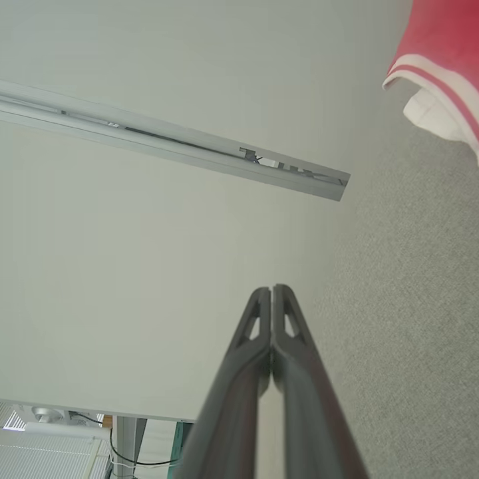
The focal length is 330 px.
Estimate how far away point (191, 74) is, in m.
0.624
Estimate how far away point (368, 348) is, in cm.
27.9
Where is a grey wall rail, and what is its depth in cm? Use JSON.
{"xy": [295, 175], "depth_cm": 74.1}
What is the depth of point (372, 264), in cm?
30.1
